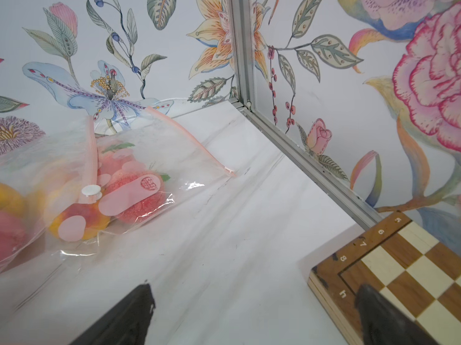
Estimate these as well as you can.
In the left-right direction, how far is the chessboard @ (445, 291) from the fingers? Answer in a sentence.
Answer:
I need to move sideways to line up with the chessboard @ (445, 291), and the move is 15.5 cm to the right.
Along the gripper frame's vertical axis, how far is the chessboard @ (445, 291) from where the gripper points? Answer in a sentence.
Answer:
The up/down offset of the chessboard @ (445, 291) from the tool axis, in the gripper's own frame, is 6.3 cm down.
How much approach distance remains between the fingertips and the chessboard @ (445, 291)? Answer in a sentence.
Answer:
In the gripper's forward direction, the gap from the tips to the chessboard @ (445, 291) measures 5.1 cm.
